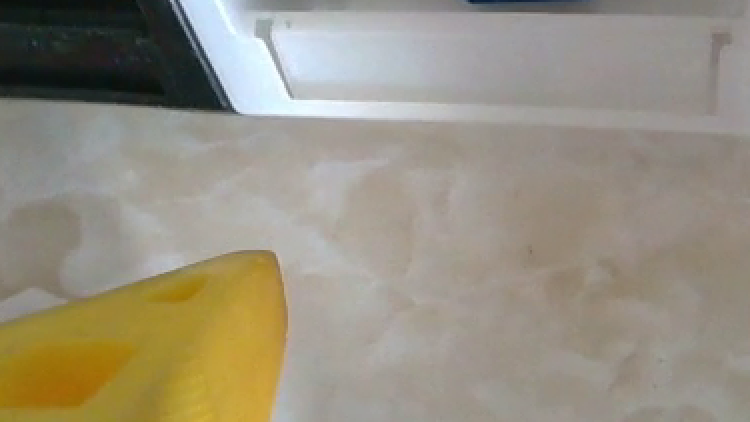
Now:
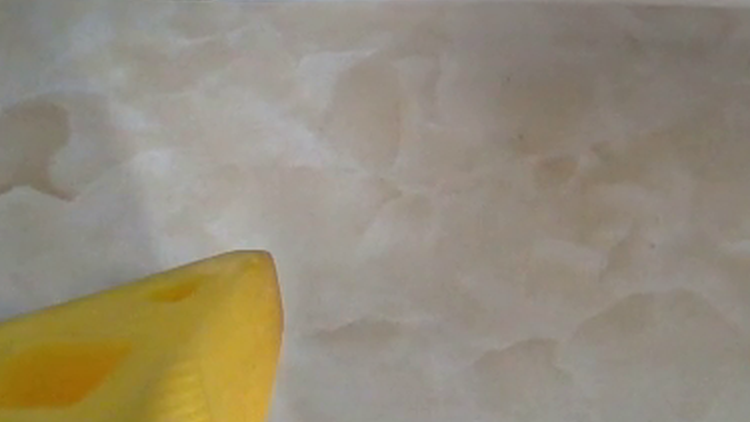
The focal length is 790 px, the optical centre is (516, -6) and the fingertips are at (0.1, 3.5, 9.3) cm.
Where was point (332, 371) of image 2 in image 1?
out of view
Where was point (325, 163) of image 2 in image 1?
[337, 271]
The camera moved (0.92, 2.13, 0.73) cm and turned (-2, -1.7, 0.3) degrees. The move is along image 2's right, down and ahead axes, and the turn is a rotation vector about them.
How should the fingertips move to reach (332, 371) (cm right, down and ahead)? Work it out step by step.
Same point in image 1: out of view, so can't triangulate
Depth ~ 18.4 cm
Right of the camera = (x - centre x) * depth / focal length = (332 - 516) * 18.4 / 790 = -4.3 cm
Down from the camera = (y - centre y) * depth / focal length = (371 - (-6)) * 18.4 / 790 = 8.8 cm
From the fingertips = (right, down, depth) - fingertips = (-4.3, 8.8, 18.4) - (0.1, 3.5, 9.3) = (-4.4, 5.3, 9.1) cm
Between the fingers? no
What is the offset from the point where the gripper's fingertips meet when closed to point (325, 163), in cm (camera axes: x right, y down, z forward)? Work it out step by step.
Same point in image 1: (337, 271)
Lens distortion: small
Corrected for the turn = (337, 271) rotated by (2, 1.7, -0.3) degrees = (365, 240)
Disparity in y = 240 - 163 = 77 px
Pixels from centre = 240 - (-6) = 246 px
Depth = (focal length * move down - pixels from centre * move ahead) / disparity = (790 * 2.13 - 246 * 0.73) / 77 = (1682.7 - 179.58) / 77 = 1503.12 / 77 = 19.5 cm
Right of the camera = (x - centre x) * depth / focal length = (325 - 516) * 19.5 / 790 = -4.7 cm
Down from the camera = (y - centre y) * depth / focal length = (163 - (-6)) * 19.5 / 790 = 4.2 cm
From the fingertips = (right, down, depth) - fingertips = (-4.7, 4.2, 19.5) - (0.1, 3.5, 9.3) = (-4.8, 0.7, 10.2) cm
Between the fingers? no
